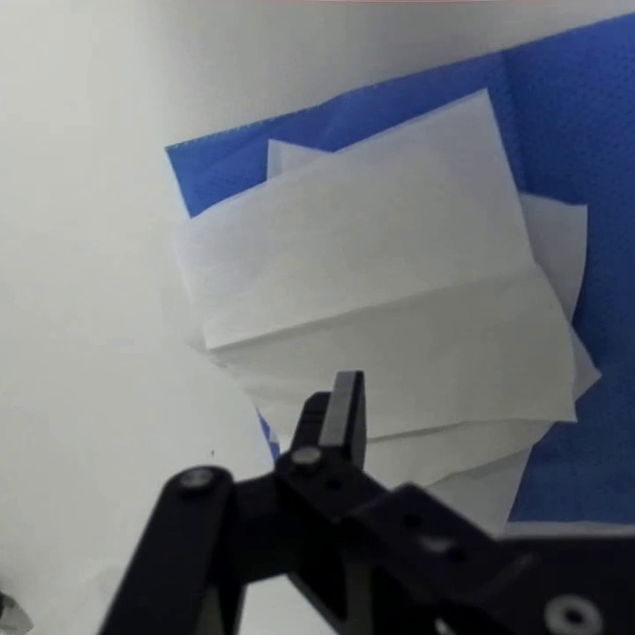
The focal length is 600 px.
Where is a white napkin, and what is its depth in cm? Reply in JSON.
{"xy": [359, 267], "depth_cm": 29.0}
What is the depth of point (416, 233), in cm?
27.3
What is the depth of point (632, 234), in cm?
27.1
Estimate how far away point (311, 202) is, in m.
0.29
